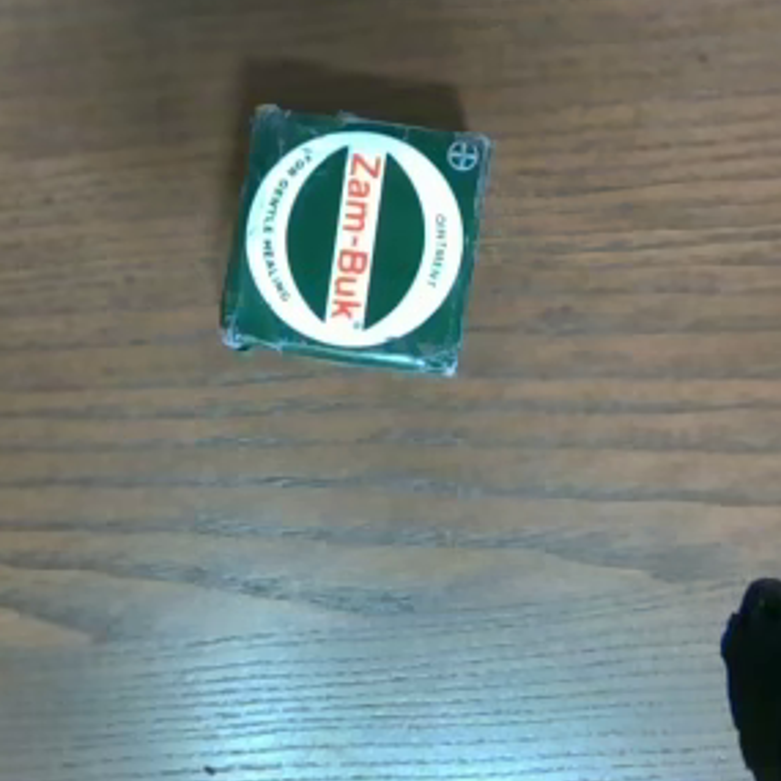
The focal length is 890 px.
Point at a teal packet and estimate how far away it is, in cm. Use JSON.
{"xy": [352, 261], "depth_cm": 23.0}
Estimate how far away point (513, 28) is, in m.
0.255
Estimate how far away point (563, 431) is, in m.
0.252
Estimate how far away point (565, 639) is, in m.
0.250
